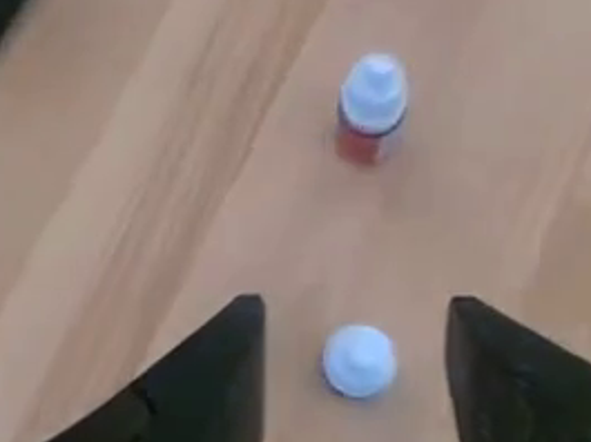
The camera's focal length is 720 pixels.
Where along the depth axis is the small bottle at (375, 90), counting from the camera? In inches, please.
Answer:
7.4 in
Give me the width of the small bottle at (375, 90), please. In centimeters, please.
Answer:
1.7 cm
